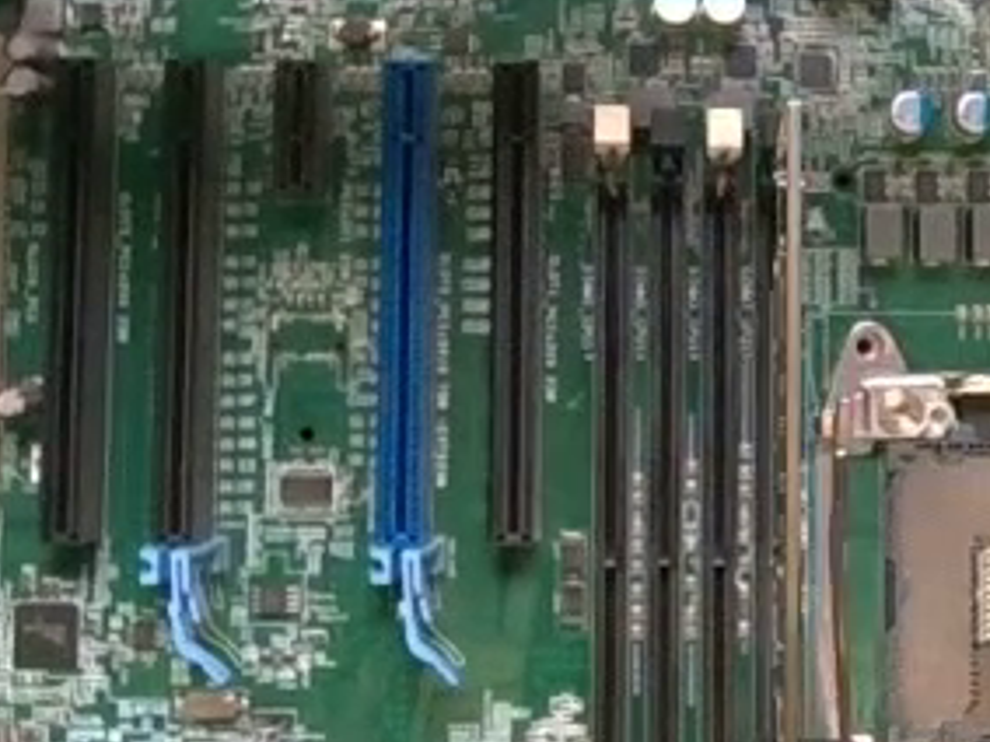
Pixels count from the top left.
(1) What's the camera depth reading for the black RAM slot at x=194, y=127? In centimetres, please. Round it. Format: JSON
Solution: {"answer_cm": 26}
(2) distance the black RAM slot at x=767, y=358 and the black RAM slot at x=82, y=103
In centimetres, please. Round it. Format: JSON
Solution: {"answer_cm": 14}
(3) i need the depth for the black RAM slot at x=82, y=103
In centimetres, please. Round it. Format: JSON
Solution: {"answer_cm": 26}
